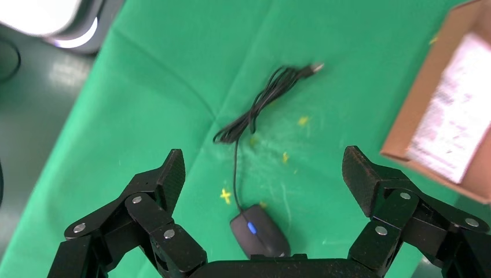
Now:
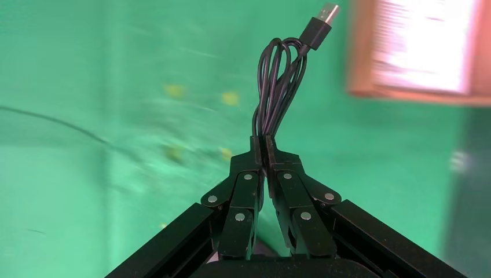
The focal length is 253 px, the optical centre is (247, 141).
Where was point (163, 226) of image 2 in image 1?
[223, 192]
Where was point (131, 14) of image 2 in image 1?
[269, 42]
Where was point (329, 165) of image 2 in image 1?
[347, 197]
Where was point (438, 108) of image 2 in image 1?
[439, 189]
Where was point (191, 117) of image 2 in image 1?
[275, 123]
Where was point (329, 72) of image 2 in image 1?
[375, 131]
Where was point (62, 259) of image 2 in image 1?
hidden
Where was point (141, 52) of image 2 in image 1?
[264, 68]
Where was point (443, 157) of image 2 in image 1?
hidden
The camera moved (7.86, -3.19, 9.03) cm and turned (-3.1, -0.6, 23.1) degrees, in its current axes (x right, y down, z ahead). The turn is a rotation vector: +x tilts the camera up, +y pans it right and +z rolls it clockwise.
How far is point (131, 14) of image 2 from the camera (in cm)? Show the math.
In image 1: (269, 42)
Lens distortion: small
Corrected for the turn = (269, 42) rotated by (3.1, 0.6, -23.1) degrees = (228, 25)
Shift in x = 228 - 131 = 97 px
Pixels from centre = 228 - 247 = -19 px
Depth = (focal length * move right - pixels from centre * move ahead) / shift = (253 * 7.86 - (-19) * 9.03) / 97 = (1988.58 - (-171.57)) / 97 = 2160.15 / 97 = 22.3 cm
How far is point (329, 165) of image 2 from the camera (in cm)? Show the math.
In image 1: (347, 197)
Lens distortion: small
Corrected for the turn = (347, 197) rotated by (3.1, 0.6, -23.1) degrees = (361, 139)
Shift in x = 361 - 329 = 32 px
Pixels from centre = 361 - 247 = 114 px
Depth = (focal length * move right - pixels from centre * move ahead) / shift = (253 * 7.86 - 114 * 9.03) / 32 = (1988.58 - 1029.42) / 32 = 959.16 / 32 = 30.0 cm
